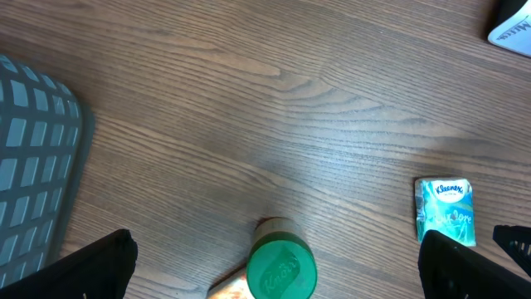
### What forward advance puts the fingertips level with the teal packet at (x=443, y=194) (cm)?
17.6 centimeters

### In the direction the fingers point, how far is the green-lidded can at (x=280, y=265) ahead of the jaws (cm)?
10.2 centimeters

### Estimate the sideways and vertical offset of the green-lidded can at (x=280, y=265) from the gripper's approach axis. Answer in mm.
right 14 millimeters, down 128 millimeters

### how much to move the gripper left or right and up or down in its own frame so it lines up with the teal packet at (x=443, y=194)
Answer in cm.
right 19.8 centimeters, down 10.3 centimeters

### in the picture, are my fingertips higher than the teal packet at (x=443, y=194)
no

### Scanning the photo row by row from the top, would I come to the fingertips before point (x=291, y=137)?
no

